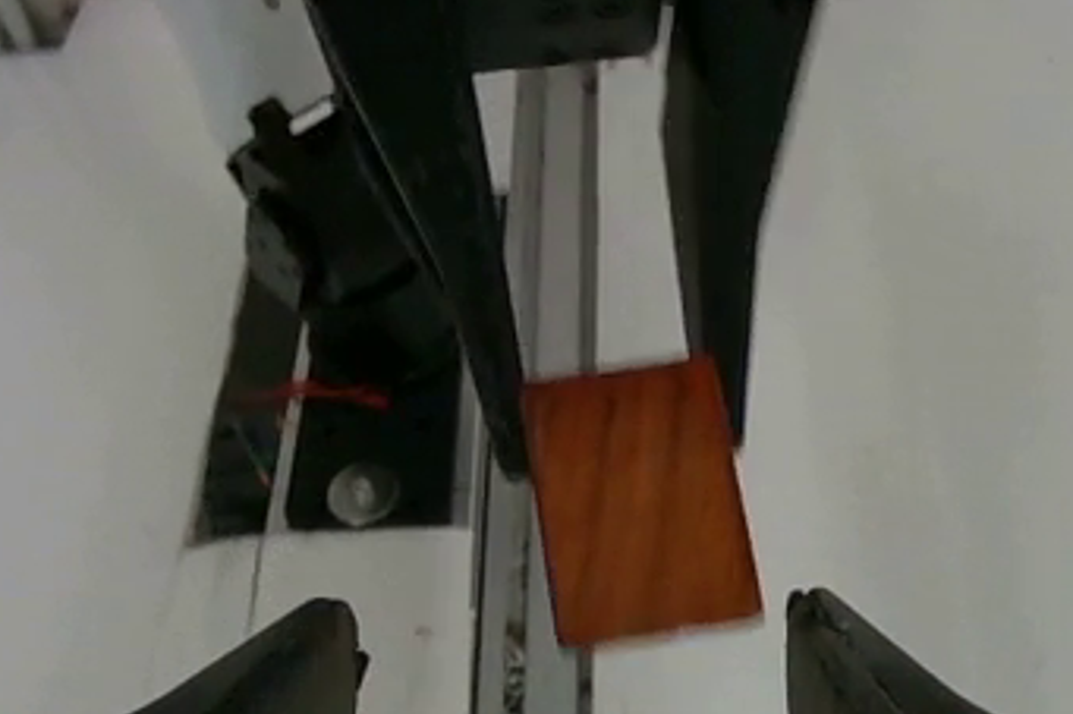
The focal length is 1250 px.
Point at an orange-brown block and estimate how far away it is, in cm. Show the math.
Pixel: (630, 448)
Edges: (620, 371), (661, 629)
Apparent size = √((661 − 620)² + (629 − 371)²) = 261 px
Physical size ≈ 4.0 cm
Depth = focal length × physical size ÷ apparent size = 1250 × 4.0 ÷ 261 = 19.2 cm
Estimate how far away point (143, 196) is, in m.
0.65
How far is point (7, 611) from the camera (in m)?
0.51
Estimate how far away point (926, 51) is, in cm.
67.9
